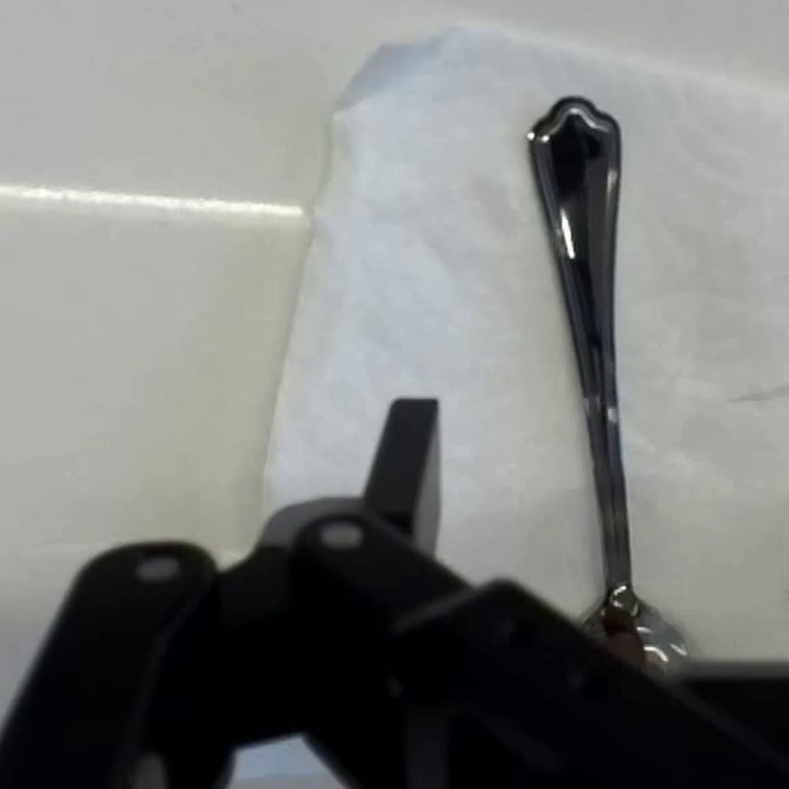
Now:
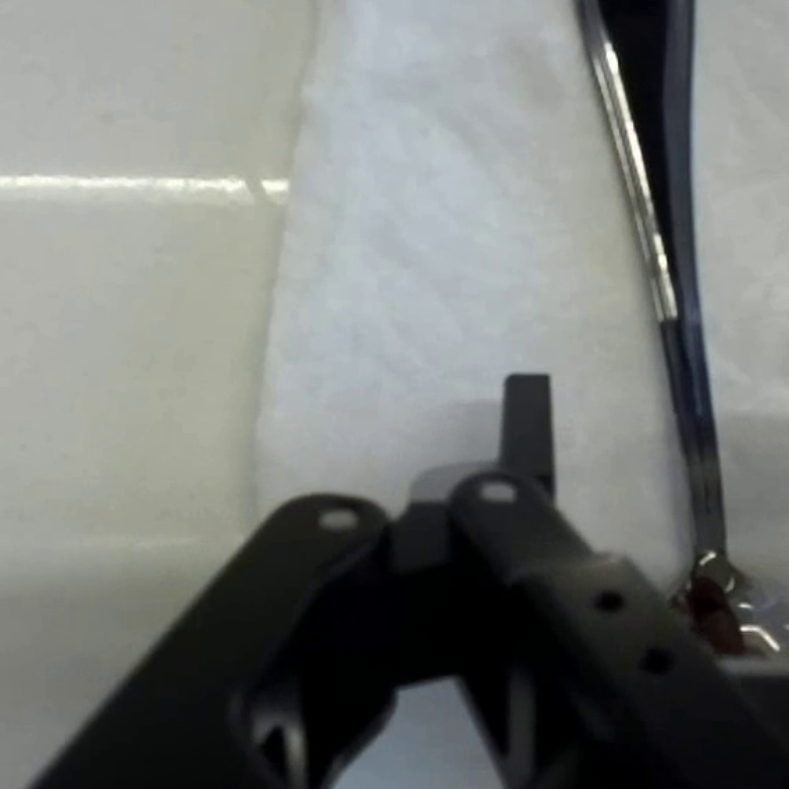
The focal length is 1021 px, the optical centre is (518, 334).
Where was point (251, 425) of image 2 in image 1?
[258, 466]
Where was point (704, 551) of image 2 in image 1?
[616, 584]
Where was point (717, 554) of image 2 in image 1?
[626, 587]
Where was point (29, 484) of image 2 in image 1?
[77, 505]
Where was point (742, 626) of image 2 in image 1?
[645, 647]
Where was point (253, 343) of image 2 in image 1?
[264, 401]
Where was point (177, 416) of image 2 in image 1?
[199, 457]
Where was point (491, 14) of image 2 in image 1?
[465, 161]
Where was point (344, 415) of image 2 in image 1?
[332, 462]
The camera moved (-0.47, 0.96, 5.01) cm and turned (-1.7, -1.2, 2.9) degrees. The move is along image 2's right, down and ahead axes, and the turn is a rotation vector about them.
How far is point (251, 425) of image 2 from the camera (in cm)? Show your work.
Same point in image 1: (258, 466)
Lens distortion: small
Without the rotation = (258, 466) rotated by (1.7, 1.2, -2.9) degrees = (288, 447)
Parallax in x = 288 − 251 = 37 px
Pixels from centre = 288 − 518 = -230 px
Depth = (focal length × move right − pixels from centre × move ahead) / parallax = (1021 × (-0.47) − (-230) × 5.01) / 37 = (-479.87 − (-1152.3)) / 37 = 672.43 / 37 = 18.2 cm
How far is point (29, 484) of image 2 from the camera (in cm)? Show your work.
Same point in image 1: (77, 505)
Lens distortion: small
Without the rotation = (77, 505) rotated by (1.7, 1.2, -2.9) degrees = (112, 494)
Parallax in x = 112 − 29 = 83 px
Pixels from centre = 112 − 518 = -406 px
Depth = (focal length × move right − pixels from centre × move ahead) / parallax = (1021 × (-0.47) − (-406) × 5.01) / 83 = (-479.87 − (-2034.06)) / 83 = 1554.19 / 83 = 18.7 cm
